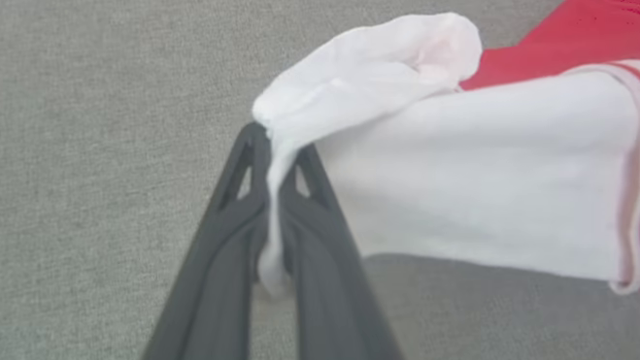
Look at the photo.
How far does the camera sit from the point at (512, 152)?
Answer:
About 13.3 cm
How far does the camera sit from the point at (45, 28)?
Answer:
About 27.4 cm
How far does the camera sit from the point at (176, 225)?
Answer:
About 23.7 cm
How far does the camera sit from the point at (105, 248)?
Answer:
About 23.1 cm
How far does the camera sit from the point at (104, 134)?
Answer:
About 25.0 cm
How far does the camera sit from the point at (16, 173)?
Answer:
About 23.9 cm
